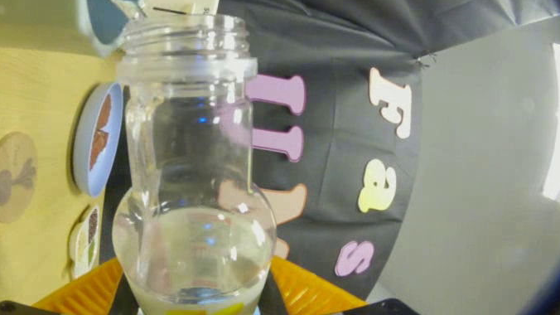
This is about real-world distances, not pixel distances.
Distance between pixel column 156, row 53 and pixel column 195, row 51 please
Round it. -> Around 1 cm.
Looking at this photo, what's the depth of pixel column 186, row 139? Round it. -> Roughly 7 cm from the viewpoint.
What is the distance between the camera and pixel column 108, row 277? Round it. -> That's 9 cm.
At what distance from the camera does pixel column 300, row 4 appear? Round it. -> Somewhere near 91 cm.
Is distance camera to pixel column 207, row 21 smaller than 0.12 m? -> Yes
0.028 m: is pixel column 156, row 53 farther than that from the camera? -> Yes
